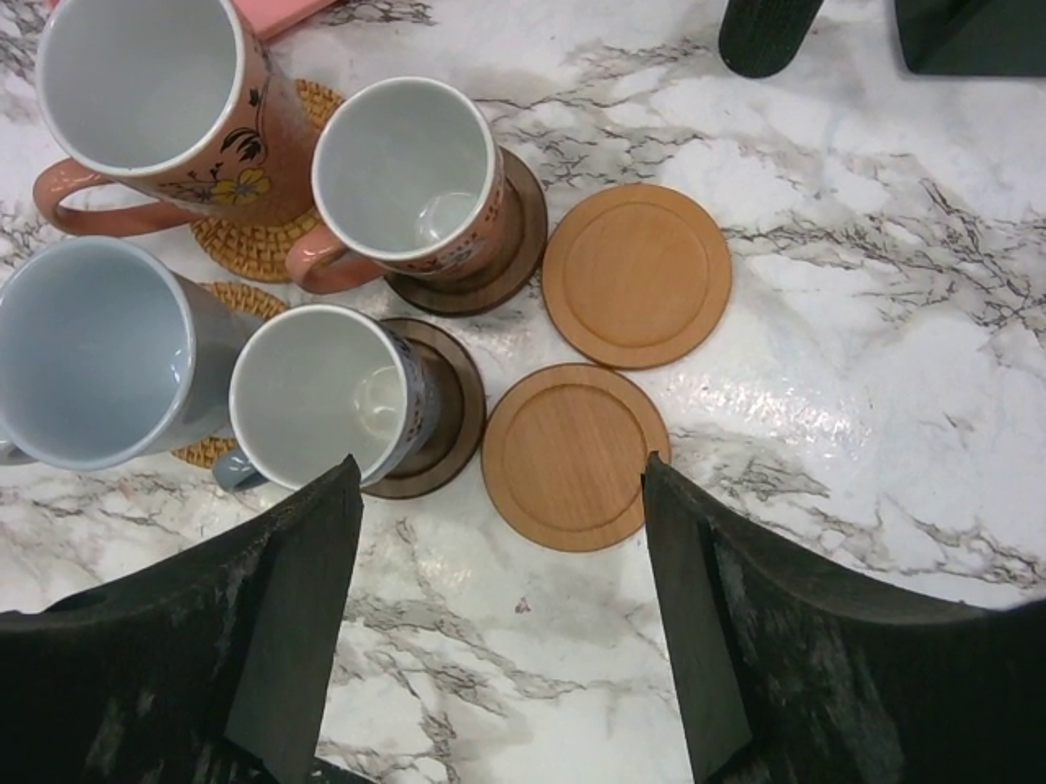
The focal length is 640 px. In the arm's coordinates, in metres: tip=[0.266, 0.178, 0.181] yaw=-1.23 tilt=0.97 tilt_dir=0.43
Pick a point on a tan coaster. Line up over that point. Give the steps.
Tan coaster: pixel (638, 276)
Going straight down, the gripper lands at: (555, 468)
Offset right in the image ≈ 0.042 m
Offset up in the image ≈ 0.090 m
Image right, in the arm's axes = (cos(yaw), sin(yaw)) = (cos(-1.23), sin(-1.23)) = (0.334, -0.942)
Image up, in the arm's axes = (-sin(yaw), cos(yaw)) = (0.942, 0.334)
Move = offset right × image right + offset up × image up = 0.042 × (0.334, -0.942) + 0.090 × (0.942, 0.334) = (0.099, -0.010) m
Target = tip + move = (0.266, 0.178) + (0.099, -0.010) = (0.365, 0.168) m
Distance to move = √(0.099² + (-0.010)²) = 0.100 m
Lined up to begin with (within 0.02 m)? 0.100 ≥ 0.02, so no
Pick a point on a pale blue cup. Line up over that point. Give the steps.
Pale blue cup: pixel (118, 351)
Going straight down, the gripper lands at: (555, 468)
Offset right in the image ≈ -0.188 m
Offset up in the image ≈ 0.052 m
Image right, in the arm's axes = (cos(yaw), sin(yaw)) = (cos(-1.23), sin(-1.23)) = (0.334, -0.942)
Image up, in the arm's axes = (-sin(yaw), cos(yaw)) = (0.942, 0.334)
Move = offset right × image right + offset up × image up = -0.188 × (0.334, -0.942) + 0.052 × (0.942, 0.334) = (-0.014, 0.194) m
Target = tip + move = (0.266, 0.178) + (-0.014, 0.194) = (0.252, 0.372) m
Distance to move = √((-0.014)² + 0.194²) = 0.195 m
Lined up to begin with (within 0.02 m)? 0.195 ≥ 0.02, so no
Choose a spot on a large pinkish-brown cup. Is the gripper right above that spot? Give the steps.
Large pinkish-brown cup: pixel (165, 102)
Going straight down, the gripper lands at: (555, 468)
Offset right in the image ≈ -0.165 m
Offset up in the image ≈ 0.161 m
Image right, in the arm's axes = (cos(yaw), sin(yaw)) = (cos(-1.23), sin(-1.23)) = (0.334, -0.942)
Image up, in the arm's axes = (-sin(yaw), cos(yaw)) = (0.942, 0.334)
Move = offset right × image right + offset up × image up = -0.165 × (0.334, -0.942) + 0.161 × (0.942, 0.334) = (0.097, 0.209) m
Target = tip + move = (0.266, 0.178) + (0.097, 0.209) = (0.363, 0.387) m
Distance to move = √(0.097² + 0.209²) = 0.230 m
Lined up (within 0.02 m)? 0.230 ≥ 0.02, so no
